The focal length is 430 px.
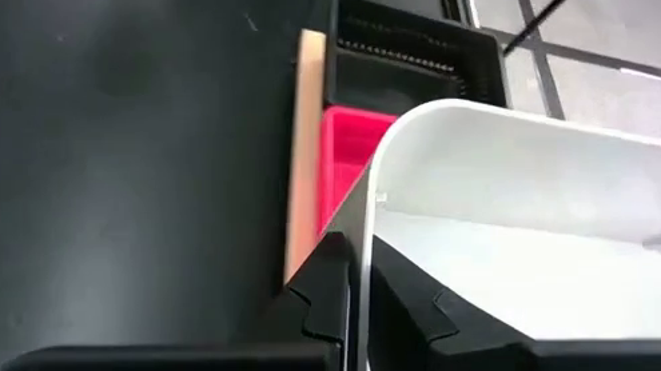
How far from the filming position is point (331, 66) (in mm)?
368

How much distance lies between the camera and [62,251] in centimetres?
32.3

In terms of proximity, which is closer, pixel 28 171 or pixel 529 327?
pixel 529 327

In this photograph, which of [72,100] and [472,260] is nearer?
[472,260]

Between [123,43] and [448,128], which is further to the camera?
[123,43]

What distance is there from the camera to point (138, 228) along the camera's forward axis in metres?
0.347

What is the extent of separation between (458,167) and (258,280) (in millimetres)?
251

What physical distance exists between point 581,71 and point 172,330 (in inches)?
86.82

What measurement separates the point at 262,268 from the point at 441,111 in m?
0.274

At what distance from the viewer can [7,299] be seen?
0.979 feet

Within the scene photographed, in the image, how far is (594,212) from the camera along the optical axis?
0.566 ft

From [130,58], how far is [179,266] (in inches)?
8.31

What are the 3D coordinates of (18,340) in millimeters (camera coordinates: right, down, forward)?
(-216, 108, 290)

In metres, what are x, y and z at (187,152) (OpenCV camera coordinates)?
(-0.129, -0.030, 0.388)

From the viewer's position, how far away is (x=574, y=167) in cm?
14.8

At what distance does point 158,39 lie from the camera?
1.407ft

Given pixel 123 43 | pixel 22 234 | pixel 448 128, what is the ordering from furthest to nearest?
pixel 123 43 > pixel 22 234 > pixel 448 128

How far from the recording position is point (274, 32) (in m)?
0.480

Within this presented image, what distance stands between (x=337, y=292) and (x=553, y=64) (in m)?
2.212

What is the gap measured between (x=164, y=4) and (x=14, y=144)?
0.207 meters

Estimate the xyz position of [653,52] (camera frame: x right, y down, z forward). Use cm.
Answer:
(168.5, -69.3, 229.8)

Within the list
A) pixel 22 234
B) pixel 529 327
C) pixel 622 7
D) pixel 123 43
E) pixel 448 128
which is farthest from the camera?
pixel 622 7

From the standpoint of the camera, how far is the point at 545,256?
0.588ft
